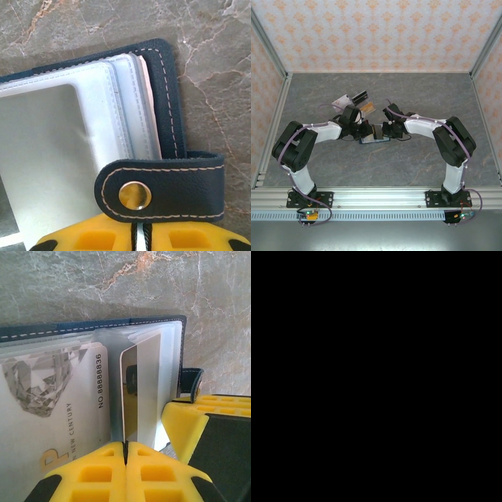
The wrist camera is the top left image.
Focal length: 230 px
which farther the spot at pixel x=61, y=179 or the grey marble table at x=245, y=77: spot at pixel x=61, y=179
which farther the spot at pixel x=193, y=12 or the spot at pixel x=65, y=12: spot at pixel x=65, y=12
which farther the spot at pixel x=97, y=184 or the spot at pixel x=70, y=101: spot at pixel x=70, y=101
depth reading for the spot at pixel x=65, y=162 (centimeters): 9.8
